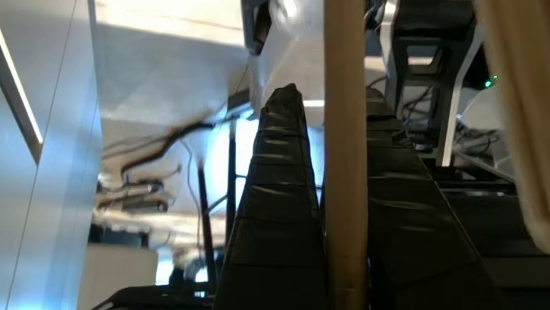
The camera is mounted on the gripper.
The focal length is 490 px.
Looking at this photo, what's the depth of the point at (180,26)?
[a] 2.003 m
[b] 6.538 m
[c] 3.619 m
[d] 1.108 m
d
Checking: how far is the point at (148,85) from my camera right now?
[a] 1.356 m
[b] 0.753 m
a
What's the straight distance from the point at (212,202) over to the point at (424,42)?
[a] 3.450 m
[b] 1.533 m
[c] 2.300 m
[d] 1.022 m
b
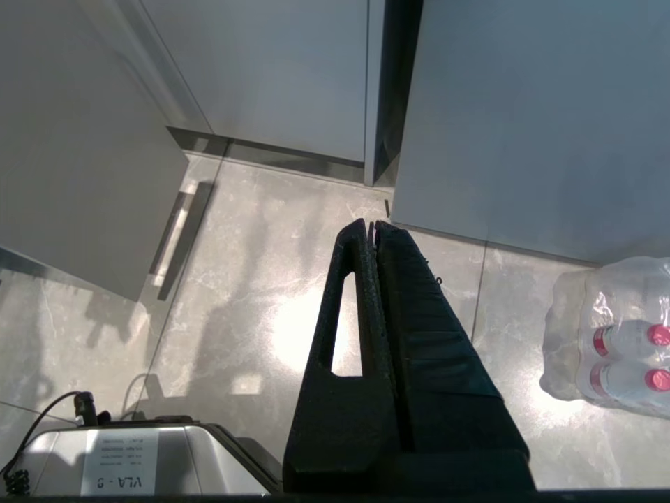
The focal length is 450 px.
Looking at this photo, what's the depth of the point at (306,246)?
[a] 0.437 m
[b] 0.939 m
b
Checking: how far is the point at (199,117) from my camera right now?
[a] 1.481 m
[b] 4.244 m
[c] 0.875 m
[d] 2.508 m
c
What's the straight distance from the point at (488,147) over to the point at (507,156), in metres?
0.033 m
